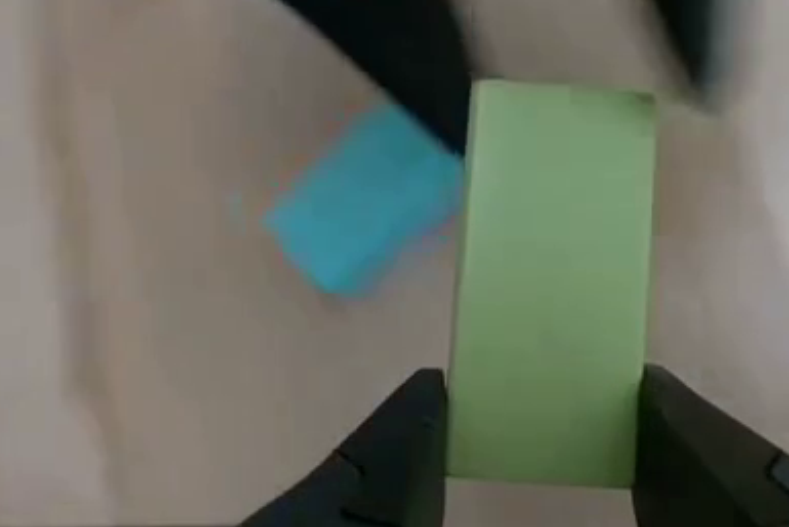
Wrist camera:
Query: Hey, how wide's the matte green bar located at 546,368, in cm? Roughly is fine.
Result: 3 centimetres
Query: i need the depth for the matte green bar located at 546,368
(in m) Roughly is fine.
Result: 0.10 metres
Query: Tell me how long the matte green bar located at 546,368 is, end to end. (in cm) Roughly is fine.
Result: 6 centimetres
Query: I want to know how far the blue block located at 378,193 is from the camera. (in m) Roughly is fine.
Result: 0.16 metres
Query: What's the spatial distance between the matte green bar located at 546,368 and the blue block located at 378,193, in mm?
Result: 81 millimetres
